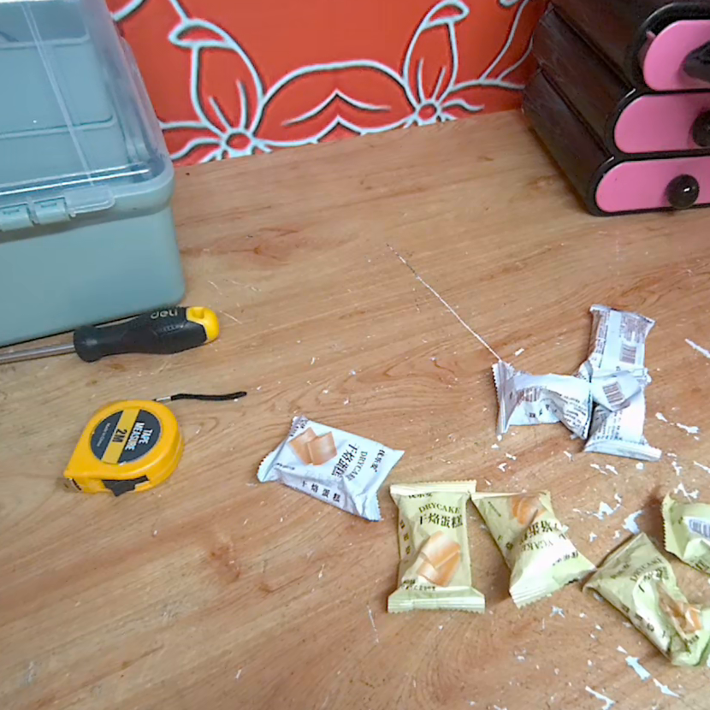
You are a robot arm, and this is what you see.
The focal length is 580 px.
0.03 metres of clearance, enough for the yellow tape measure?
no

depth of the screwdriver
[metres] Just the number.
0.418

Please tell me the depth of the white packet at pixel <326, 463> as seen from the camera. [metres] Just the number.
0.369

